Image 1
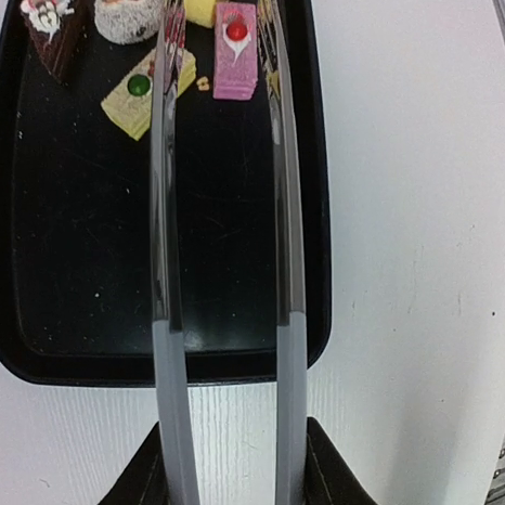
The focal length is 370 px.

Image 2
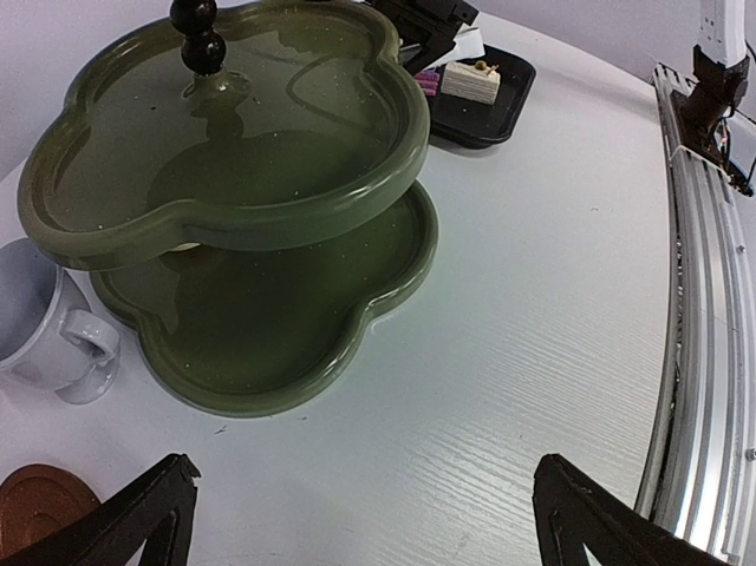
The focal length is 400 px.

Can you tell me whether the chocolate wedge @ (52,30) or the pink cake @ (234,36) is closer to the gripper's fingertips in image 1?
the pink cake

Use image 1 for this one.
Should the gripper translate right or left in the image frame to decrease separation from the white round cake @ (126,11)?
left

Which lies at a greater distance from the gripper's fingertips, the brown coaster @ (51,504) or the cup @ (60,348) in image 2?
the brown coaster

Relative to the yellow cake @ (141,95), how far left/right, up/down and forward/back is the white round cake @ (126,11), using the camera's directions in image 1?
left 2.0 centimetres, up 7.4 centimetres and forward 0.7 centimetres

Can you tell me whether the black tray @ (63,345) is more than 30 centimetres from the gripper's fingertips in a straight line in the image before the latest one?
no

